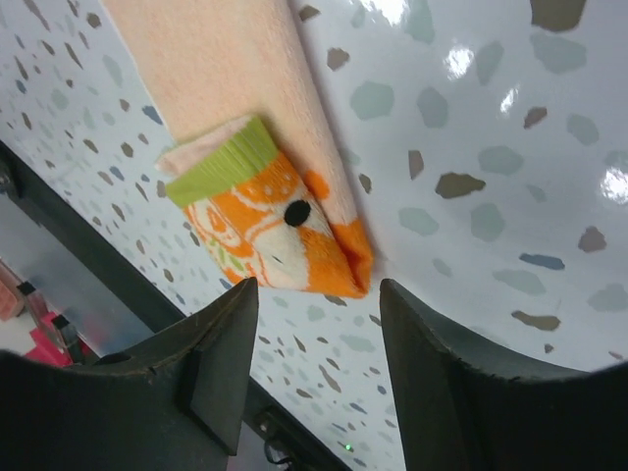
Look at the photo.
The real-world distance between the point at <328, 153> and the point at <15, 95> is approximately 14 inches.
The z-distance from the camera to the point at <372, 348> is 10 inches.
Between the point at <54, 301> and the point at <15, 95>, the object deeper in the scene is the point at <54, 301>.
Measured from the camera, the closer of the point at <565, 19> and the point at <419, 17> is the point at <565, 19>.
As far as I can tell, the point at <56, 162> is 15 inches from the camera.
Seen from the camera, the point at <328, 153> lies at a depth of 7 inches.
The point at <54, 301> and the point at <565, 19> are 37 inches apart.
